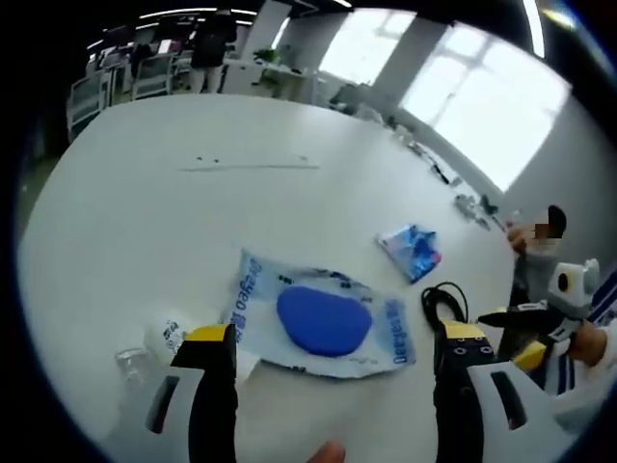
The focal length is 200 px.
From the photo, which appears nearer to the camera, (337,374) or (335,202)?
(337,374)

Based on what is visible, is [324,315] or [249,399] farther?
[324,315]

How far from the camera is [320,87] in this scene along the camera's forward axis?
253.3 centimetres

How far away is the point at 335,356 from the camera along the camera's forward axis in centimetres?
18.8

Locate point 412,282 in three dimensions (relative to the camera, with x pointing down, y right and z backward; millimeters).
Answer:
(74, 141, -321)

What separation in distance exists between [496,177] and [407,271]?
2.252m

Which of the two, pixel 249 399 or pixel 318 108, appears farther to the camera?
pixel 318 108

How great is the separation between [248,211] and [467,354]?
29.3 centimetres

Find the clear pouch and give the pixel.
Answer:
(132, 366)

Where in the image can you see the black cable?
[446,300]

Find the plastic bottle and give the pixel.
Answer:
[154, 345]

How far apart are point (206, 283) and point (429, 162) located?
51.28 inches

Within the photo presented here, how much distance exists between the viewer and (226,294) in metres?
0.193

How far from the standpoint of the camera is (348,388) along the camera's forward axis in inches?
6.87

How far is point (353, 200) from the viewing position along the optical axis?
16.19 inches

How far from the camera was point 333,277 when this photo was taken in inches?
10.24

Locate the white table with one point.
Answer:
(146, 212)

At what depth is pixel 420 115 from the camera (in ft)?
6.708

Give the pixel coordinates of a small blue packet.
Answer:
[413,251]

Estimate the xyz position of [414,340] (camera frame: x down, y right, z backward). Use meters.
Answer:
(0.143, 0.121, -0.246)

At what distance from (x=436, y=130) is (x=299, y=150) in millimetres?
2302

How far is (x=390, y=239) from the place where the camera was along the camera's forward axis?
0.352 meters
